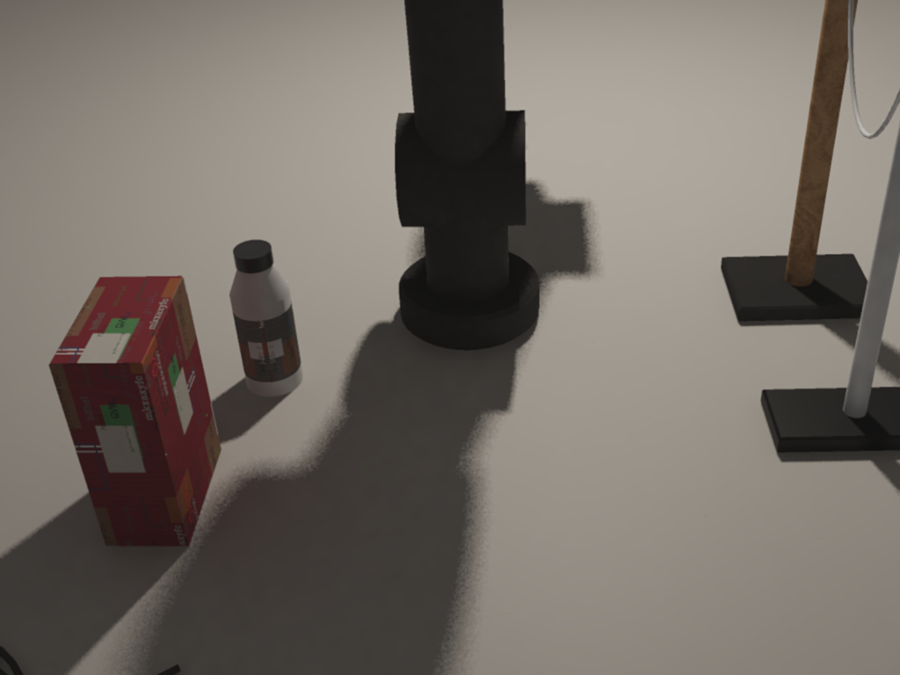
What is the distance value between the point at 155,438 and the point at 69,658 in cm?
14.8

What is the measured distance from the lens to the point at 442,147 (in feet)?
2.87

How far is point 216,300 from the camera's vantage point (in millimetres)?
1045

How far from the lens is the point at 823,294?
976 mm

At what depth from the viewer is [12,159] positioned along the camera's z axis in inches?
52.00

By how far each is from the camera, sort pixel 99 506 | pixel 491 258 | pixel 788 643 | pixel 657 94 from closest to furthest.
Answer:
pixel 788 643 → pixel 99 506 → pixel 491 258 → pixel 657 94

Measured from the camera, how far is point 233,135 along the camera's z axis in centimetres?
134.6

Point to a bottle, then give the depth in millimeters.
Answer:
(264,322), 878 millimeters

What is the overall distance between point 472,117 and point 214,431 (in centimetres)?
31.0

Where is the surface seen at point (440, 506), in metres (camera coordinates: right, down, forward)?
(-0.007, 0.122, 0.804)

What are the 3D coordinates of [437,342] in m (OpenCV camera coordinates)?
(-0.011, 0.004, 0.959)

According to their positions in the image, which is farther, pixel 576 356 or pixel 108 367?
pixel 576 356

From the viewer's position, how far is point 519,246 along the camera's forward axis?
1.10 metres

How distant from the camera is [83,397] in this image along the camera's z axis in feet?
2.33

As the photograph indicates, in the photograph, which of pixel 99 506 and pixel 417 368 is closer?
pixel 99 506

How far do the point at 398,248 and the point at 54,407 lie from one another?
0.36 metres

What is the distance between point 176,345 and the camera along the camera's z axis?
75.8cm

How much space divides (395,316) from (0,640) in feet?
1.41
